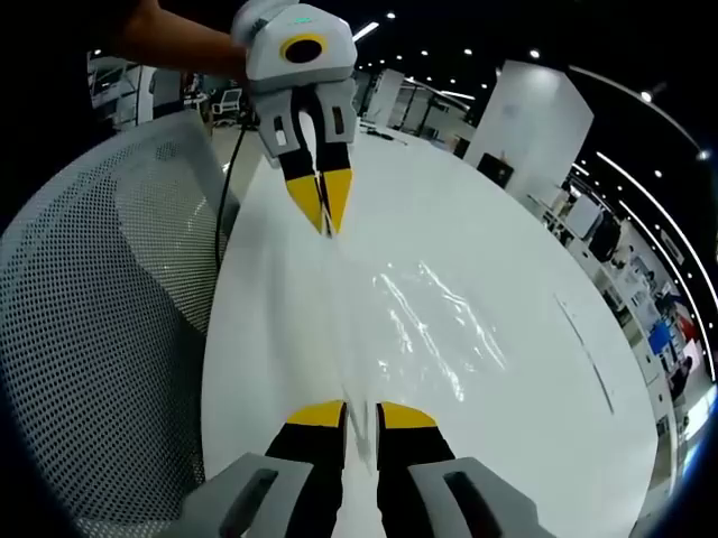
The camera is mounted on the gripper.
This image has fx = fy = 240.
### depth from camera for the spot at x=469, y=321
10.1 inches

### If you stretched a string from the spot at x=298, y=383 straight to the spot at x=389, y=174, how long would it be?
21.4 inches

### please estimate depth for the spot at x=471, y=113
93.7 inches

